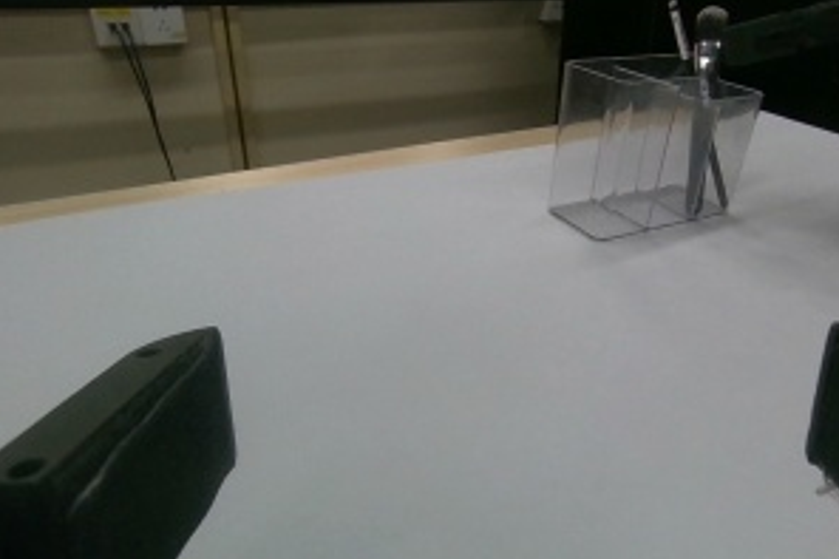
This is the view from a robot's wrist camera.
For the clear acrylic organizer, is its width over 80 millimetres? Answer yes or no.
Yes
